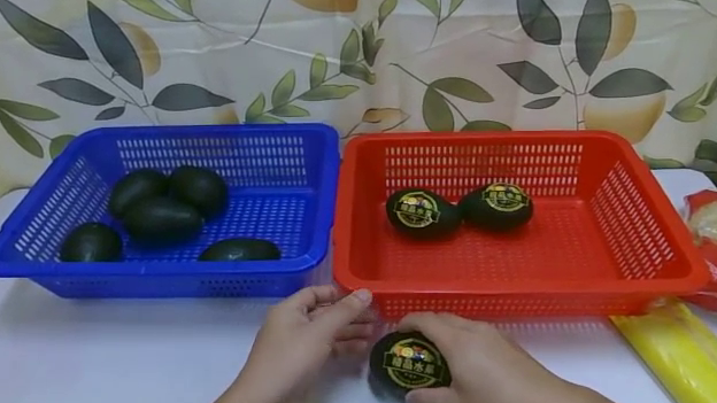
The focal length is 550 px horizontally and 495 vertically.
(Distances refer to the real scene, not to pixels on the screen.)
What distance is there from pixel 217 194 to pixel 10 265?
9.21 inches

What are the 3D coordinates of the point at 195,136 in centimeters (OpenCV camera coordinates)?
(-22.5, -10.0, 76.3)

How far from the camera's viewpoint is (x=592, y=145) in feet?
2.206

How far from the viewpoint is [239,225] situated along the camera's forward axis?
731mm

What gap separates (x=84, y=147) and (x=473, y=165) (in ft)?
1.688

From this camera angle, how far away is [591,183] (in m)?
0.695

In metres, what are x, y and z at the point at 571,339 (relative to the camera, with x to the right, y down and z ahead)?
(0.224, 0.160, 0.593)

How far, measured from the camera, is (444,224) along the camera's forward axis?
669 millimetres

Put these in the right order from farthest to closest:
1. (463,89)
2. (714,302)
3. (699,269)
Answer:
(463,89) → (714,302) → (699,269)

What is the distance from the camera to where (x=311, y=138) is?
728mm

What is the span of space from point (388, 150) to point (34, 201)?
41.3 cm

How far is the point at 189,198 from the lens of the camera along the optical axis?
689 millimetres

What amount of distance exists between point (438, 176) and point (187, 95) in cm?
34.6

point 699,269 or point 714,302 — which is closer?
point 699,269

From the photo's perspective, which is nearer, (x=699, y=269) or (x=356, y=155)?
(x=699, y=269)

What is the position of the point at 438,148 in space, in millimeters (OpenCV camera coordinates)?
(104, -76, 709)

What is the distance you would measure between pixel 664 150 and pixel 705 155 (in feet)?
0.244

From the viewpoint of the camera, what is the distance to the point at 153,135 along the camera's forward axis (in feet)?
2.494

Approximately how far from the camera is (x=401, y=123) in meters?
0.727

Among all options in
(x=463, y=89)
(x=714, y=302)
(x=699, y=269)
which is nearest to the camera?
(x=699, y=269)

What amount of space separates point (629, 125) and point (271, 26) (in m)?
0.486

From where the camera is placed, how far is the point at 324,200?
2.007 feet
